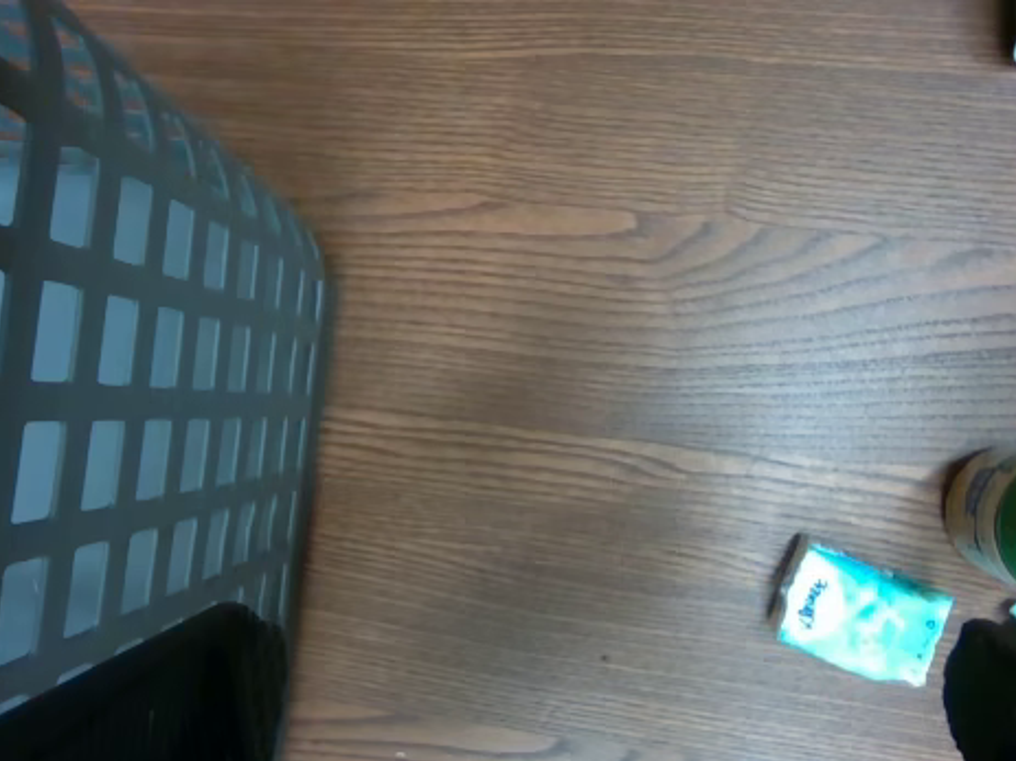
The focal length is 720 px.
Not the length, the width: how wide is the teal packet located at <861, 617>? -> 5.0 cm
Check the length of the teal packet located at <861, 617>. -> 7.7 cm
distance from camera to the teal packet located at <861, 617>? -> 34.3 cm
